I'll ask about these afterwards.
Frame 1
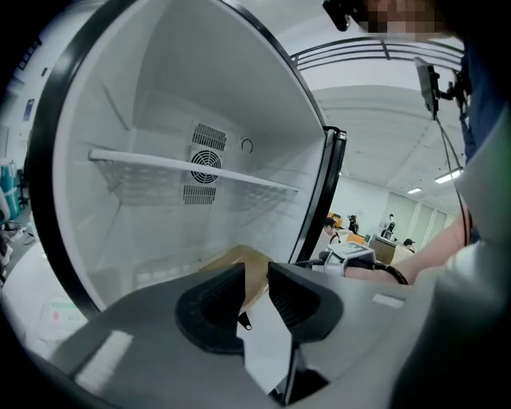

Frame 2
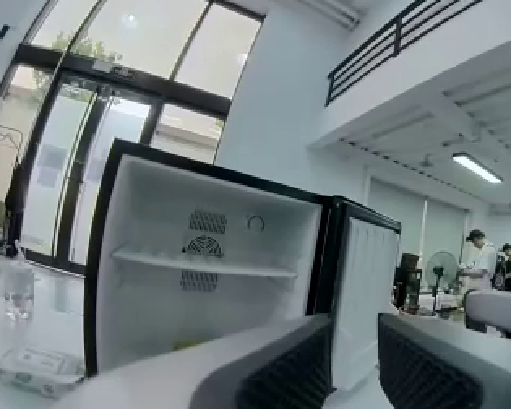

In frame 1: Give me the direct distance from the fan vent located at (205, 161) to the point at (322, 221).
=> 336 mm.
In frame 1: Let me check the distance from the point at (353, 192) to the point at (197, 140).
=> 6579 mm.
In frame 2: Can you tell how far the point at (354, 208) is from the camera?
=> 483 mm.
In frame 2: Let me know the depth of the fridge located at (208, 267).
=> 476 mm.
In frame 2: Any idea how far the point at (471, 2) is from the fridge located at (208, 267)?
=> 2413 mm.
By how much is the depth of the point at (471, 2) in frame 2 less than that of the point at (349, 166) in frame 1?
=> 2888 mm.
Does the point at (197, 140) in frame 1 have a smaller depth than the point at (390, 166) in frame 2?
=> Yes.
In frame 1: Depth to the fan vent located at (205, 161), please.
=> 271 mm.
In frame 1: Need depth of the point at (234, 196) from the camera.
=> 386 mm.
